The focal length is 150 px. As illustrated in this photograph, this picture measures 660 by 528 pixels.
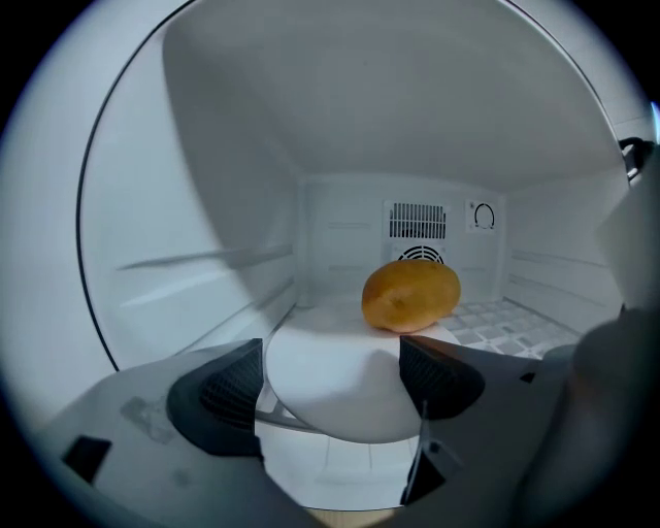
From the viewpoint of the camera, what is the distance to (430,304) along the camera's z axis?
0.108 m

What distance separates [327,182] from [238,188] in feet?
0.452

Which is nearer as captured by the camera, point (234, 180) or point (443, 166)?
point (234, 180)

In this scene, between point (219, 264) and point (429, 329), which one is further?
point (429, 329)

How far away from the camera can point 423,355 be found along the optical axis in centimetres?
5.7

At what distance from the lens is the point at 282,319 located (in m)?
0.155

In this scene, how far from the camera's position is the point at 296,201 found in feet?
0.621

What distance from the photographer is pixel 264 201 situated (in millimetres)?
115

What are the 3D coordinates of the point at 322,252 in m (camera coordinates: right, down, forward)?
(-0.013, -0.015, 0.206)

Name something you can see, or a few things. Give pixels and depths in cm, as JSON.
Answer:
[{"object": "white plate", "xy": [330, 383], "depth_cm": 8.4}, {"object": "small white-lined fridge", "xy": [238, 156], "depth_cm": 7.2}]

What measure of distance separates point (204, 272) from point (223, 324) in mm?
32

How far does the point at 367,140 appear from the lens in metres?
0.123

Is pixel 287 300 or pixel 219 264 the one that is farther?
pixel 287 300

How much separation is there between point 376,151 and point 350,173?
0.173 feet

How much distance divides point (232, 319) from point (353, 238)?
0.162 m

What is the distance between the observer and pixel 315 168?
0.176 metres

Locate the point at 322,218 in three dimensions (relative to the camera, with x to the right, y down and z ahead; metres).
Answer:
(-0.013, -0.060, 0.201)

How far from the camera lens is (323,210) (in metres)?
0.199
